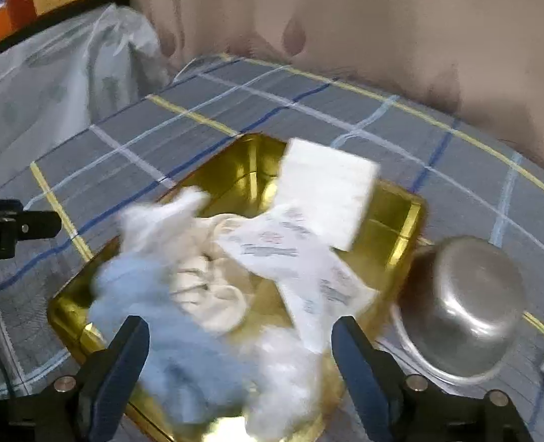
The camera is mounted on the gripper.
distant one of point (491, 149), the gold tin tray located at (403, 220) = point (491, 149)
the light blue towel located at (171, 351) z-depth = 142 millimetres
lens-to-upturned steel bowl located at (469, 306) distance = 172 millimetres
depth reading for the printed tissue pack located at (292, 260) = 195 millimetres
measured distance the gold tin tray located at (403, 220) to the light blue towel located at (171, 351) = 200 millimetres
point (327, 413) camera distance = 125 millimetres
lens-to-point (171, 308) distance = 160 millimetres
